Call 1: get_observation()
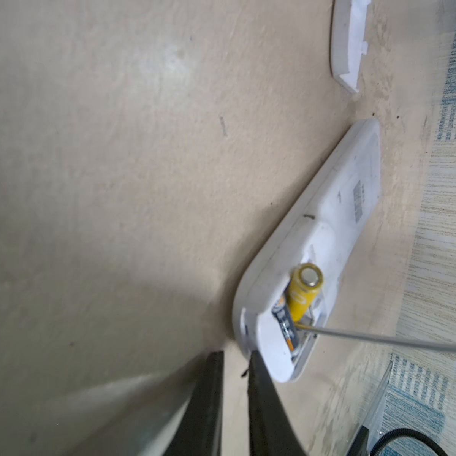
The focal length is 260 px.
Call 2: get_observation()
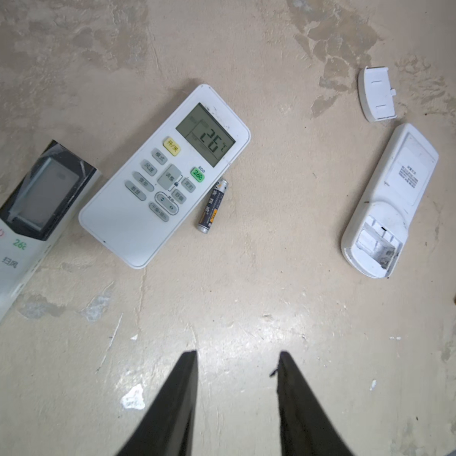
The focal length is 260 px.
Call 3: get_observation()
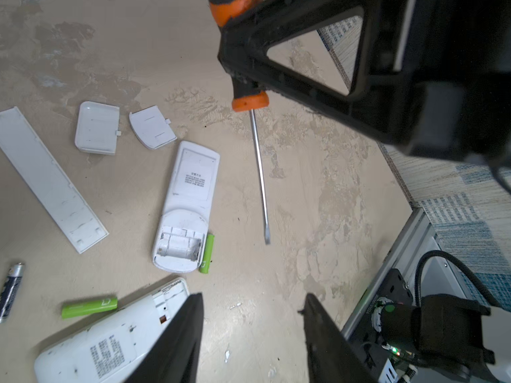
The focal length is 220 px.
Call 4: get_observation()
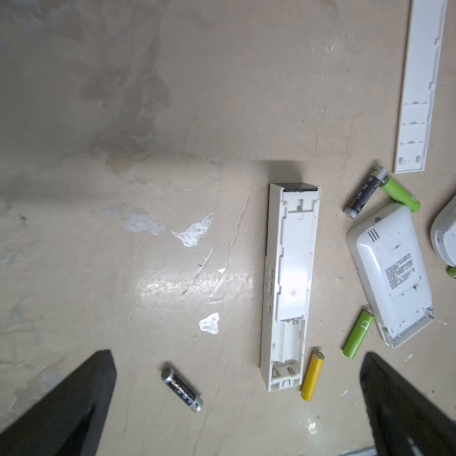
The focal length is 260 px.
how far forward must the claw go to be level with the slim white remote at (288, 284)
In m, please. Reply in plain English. Close to 0.079 metres.
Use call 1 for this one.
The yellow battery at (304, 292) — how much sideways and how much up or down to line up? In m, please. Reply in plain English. Shift 0.027 metres to the right and 0.021 metres up.
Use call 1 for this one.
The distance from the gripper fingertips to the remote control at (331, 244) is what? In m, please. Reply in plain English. roughly 0.067 metres
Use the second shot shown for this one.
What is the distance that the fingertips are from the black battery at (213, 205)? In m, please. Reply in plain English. Looks like 0.124 metres.
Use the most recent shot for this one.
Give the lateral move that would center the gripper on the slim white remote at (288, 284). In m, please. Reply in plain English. My estimate is 0.039 metres to the right.
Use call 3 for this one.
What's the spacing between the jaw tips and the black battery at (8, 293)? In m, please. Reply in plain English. approx 0.225 metres
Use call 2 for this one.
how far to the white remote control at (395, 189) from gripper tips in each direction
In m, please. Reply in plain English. The fingertips need to go 0.158 metres to the right, 0.002 metres up and 0.170 metres forward.
